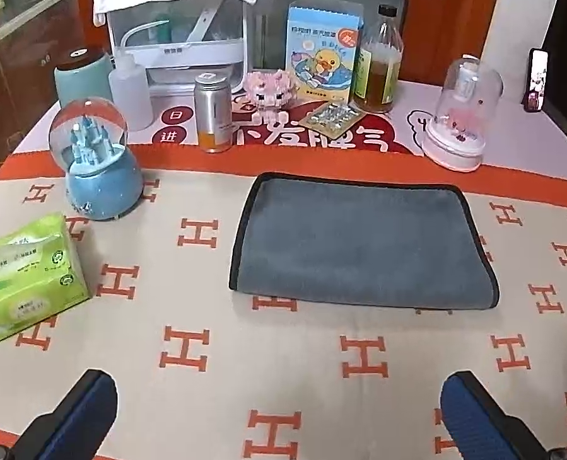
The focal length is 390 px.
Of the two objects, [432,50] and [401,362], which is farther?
[432,50]

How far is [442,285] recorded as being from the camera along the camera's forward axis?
39.3cm

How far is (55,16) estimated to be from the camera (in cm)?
81.0

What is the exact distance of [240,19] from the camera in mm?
592

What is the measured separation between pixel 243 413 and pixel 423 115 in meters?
0.62

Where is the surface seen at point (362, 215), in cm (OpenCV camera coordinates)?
(9.7, -1.8, 47.5)

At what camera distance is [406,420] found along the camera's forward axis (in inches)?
12.35

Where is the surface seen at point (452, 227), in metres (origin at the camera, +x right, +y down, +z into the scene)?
(0.213, -0.007, 0.459)

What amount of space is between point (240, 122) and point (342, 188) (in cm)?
22.9

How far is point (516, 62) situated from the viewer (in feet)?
2.42

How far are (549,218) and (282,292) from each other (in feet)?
1.49

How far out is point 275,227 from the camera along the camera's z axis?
1.485 ft

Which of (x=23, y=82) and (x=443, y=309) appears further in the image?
(x=23, y=82)

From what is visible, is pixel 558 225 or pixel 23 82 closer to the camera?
pixel 558 225

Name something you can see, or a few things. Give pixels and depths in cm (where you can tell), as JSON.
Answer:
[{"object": "cream cloth", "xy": [277, 361], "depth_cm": 35.2}, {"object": "grey towel", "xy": [366, 244], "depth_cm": 44.0}, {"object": "blue snow globe", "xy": [98, 166], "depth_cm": 42.2}, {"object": "bottle", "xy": [379, 62], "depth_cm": 60.0}, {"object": "pink glass dome", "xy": [463, 115]}, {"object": "blue carton", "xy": [323, 49], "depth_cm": 62.2}]

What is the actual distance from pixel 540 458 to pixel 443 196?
46.9cm

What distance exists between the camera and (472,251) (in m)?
0.43

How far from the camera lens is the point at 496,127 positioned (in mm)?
695
